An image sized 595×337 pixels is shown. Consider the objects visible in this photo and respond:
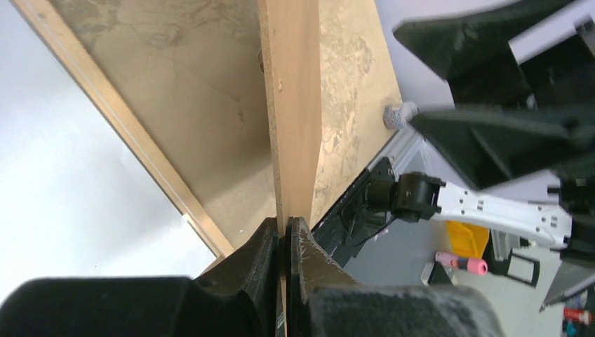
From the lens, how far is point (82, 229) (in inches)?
11.69

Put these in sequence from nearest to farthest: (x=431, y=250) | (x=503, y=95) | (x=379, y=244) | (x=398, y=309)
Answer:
(x=398, y=309) < (x=503, y=95) < (x=379, y=244) < (x=431, y=250)

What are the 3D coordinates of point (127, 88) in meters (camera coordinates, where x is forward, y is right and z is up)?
(0.321, -0.188, 0.089)

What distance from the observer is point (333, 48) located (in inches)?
21.96

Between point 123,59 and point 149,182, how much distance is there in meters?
0.135

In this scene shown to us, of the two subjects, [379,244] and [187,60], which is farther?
[379,244]

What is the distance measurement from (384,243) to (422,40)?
1.790ft

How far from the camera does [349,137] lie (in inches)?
23.60

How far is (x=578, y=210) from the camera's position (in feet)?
0.917

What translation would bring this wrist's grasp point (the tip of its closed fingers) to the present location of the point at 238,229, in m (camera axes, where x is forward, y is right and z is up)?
(0.277, -0.081, -0.057)

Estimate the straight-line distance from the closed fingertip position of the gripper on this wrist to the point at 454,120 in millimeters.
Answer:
111

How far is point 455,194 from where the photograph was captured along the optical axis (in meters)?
0.516

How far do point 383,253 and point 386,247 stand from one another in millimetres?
21

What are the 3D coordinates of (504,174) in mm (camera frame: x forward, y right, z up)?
(193, 131, -2)

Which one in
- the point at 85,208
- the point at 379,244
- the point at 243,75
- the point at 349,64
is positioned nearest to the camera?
the point at 85,208

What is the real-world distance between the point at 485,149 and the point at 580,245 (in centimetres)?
41.7

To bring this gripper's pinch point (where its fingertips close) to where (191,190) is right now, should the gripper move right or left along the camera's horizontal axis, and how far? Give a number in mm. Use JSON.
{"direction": "left", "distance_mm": 130}

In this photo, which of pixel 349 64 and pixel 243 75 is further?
pixel 349 64

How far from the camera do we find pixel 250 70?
430mm

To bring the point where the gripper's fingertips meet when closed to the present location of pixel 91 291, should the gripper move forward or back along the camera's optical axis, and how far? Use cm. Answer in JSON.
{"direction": "back", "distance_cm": 11.6}

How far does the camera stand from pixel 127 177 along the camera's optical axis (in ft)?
1.063

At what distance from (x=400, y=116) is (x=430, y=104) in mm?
143

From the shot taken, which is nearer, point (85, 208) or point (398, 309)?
point (398, 309)

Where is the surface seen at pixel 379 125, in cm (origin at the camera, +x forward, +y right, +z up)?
(67.4, 17.2, 10.3)

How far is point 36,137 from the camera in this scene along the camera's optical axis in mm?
271

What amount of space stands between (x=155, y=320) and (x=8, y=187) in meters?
0.333

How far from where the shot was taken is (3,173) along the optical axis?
25.7 cm
